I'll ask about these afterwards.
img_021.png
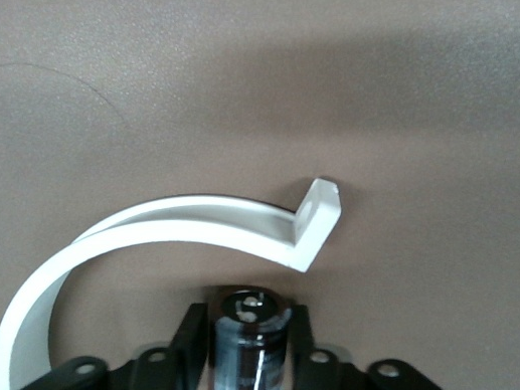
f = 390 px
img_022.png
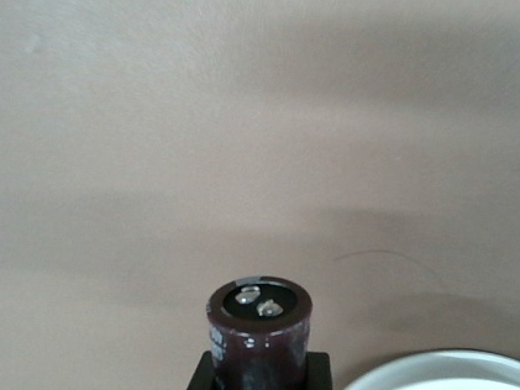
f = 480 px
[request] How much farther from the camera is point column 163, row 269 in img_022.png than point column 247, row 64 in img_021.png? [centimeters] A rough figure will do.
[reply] 12
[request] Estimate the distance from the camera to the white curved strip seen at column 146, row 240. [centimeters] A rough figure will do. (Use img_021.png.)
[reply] 13
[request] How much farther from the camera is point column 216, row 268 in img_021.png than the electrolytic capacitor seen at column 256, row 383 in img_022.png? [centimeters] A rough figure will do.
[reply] 3
